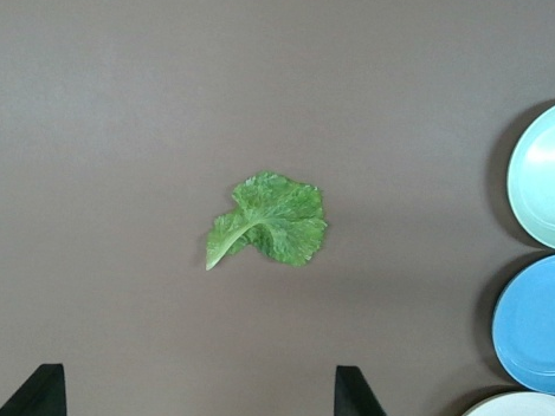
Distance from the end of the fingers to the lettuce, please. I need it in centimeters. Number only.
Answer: 43.8
